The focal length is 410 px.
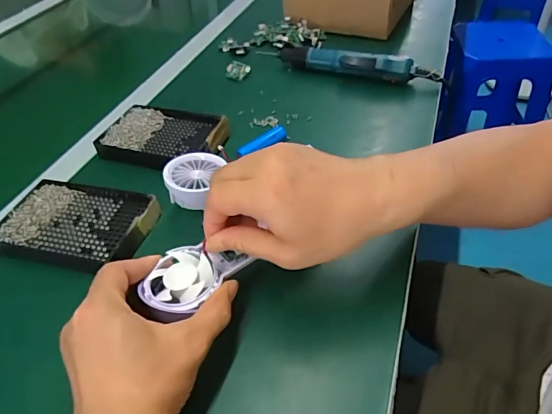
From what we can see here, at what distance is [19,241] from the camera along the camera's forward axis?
16.09 inches

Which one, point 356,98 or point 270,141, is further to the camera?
point 356,98

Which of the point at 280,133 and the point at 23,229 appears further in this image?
the point at 280,133

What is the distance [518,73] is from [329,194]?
124.6 cm

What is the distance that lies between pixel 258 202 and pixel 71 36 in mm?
1693

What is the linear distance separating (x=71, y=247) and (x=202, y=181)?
138mm

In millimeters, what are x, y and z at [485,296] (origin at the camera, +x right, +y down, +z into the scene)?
(300, 128, 577)

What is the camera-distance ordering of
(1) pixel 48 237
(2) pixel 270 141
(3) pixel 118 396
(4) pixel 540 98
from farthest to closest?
(4) pixel 540 98 > (2) pixel 270 141 > (1) pixel 48 237 > (3) pixel 118 396

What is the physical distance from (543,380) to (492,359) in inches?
2.67

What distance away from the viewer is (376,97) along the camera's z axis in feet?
1.899

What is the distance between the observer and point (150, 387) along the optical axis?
248 millimetres

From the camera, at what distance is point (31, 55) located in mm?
1532

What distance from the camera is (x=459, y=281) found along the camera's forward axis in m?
0.638

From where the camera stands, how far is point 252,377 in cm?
31.7

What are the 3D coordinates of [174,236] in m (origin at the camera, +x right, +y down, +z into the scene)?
(-0.108, 0.031, 0.448)

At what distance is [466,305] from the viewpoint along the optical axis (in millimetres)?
570

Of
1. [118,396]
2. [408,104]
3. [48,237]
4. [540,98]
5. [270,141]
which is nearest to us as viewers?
[118,396]

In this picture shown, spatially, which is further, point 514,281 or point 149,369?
point 514,281

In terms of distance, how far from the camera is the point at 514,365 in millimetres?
455

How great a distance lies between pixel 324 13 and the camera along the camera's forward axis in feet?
2.302

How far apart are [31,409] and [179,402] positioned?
13.7 cm

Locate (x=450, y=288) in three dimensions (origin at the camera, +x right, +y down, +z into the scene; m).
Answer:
(0.267, 0.125, 0.617)

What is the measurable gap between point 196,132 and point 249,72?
168 millimetres
